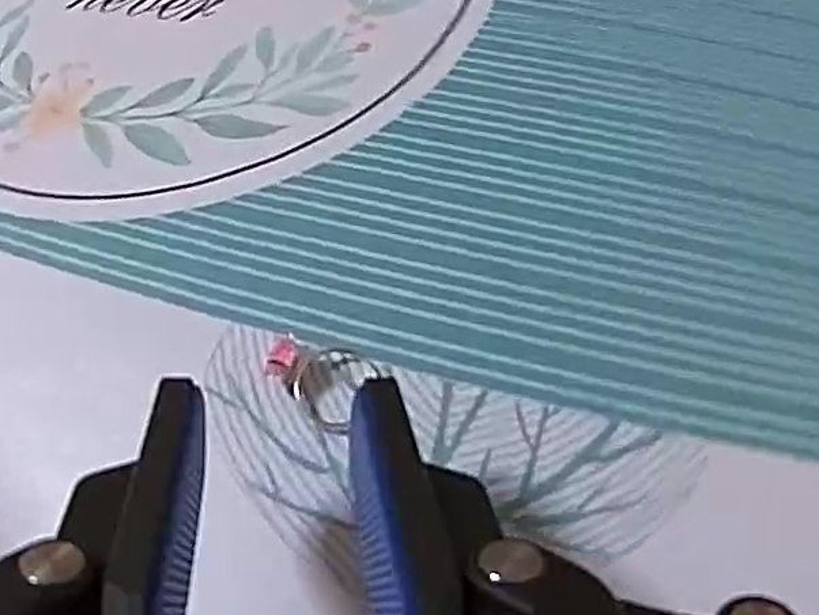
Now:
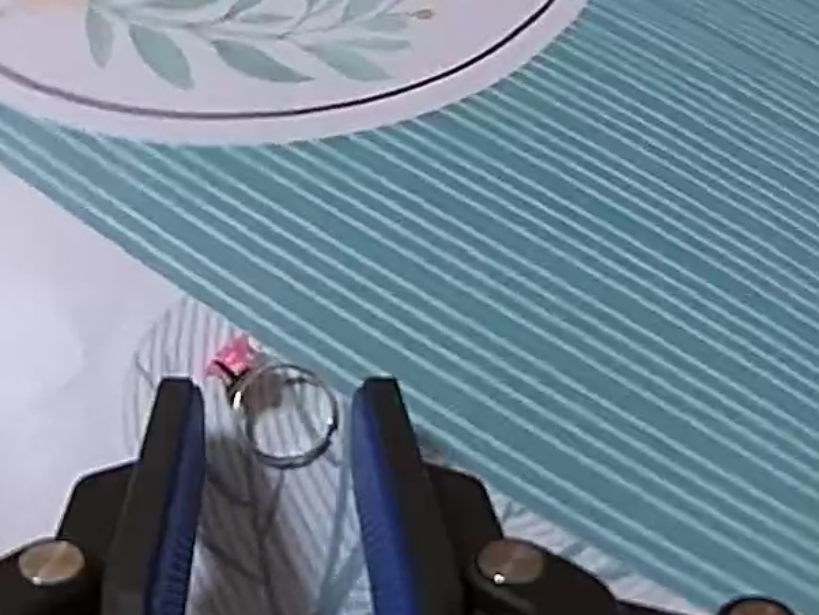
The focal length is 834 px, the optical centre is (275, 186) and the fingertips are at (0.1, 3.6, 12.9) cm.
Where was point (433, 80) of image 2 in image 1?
[385, 97]
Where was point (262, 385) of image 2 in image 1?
[312, 371]
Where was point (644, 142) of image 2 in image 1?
[576, 92]
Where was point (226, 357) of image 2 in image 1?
[277, 356]
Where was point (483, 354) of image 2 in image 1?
[488, 297]
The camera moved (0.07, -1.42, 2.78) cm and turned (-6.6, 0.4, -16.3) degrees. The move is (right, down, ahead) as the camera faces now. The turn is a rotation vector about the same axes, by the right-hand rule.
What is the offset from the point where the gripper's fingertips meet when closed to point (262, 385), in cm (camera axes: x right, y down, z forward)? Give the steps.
Same point in image 1: (312, 371)
Lens distortion: small
With the camera's turn undone = (312, 371) rotated by (6.6, -0.4, 16.3) degrees = (267, 276)
Shift in y = 276 - 385 = -109 px
Pixels from centre = 276 - 186 = 90 px
Depth = (focal length × move down - pixels from centre × move ahead) / shift = (834 × (-1.42) - 90 × 2.78) / (-109) = (-1184.28 - 250.2) / (-109) = -1434.48 / (-109) = 13.2 cm
Right of the camera = (x - centre x) × depth / focal length = (262 - 275) × 13.2 / 834 = -0.2 cm
Down from the camera = (y - centre y) × depth / focal length = (385 - 186) × 13.2 / 834 = 3.1 cm
From the fingertips = (right, down, depth) - fingertips = (-0.2, 3.1, 13.2) - (0.1, 3.6, 12.9) = (-0.3, -0.5, 0.3) cm
Between the fingers? yes
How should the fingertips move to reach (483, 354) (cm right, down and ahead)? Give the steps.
Same point in image 1: (488, 297)
Lens distortion: small
With the camera's turn undone = (488, 297) rotated by (6.6, -0.4, 16.3) degrees = (454, 255)
Shift in y = 255 - 354 = -99 px
Pixels from centre = 255 - 186 = 69 px
Depth = (focal length × move down - pixels from centre × move ahead) / shift = (834 × (-1.42) - 69 × 2.78) / (-99) = (-1184.28 - 191.82) / (-99) = -1376.1 / (-99) = 13.9 cm
Right of the camera ≈ 3.6 cm
Down from the camera ≈ 2.9 cm
From the fingertips = (right, down, depth) - fingertips = (3.6, 2.9, 13.9) - (0.1, 3.6, 12.9) = (3.5, -0.7, 1.0) cm
Between the fingers? maybe
